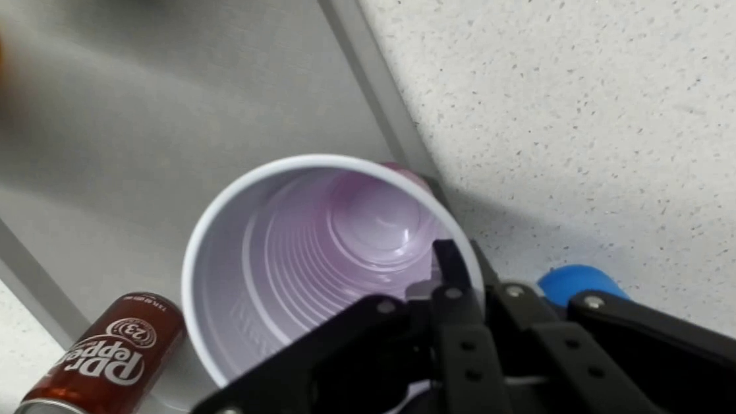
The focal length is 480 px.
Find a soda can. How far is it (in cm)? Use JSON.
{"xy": [79, 406], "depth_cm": 26.1}
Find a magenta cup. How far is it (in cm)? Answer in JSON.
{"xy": [346, 253], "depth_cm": 24.8}
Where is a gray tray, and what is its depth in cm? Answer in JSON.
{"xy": [158, 88], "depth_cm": 28.7}
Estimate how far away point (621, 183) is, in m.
0.294
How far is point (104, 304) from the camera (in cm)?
35.8
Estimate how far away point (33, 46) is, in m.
0.282
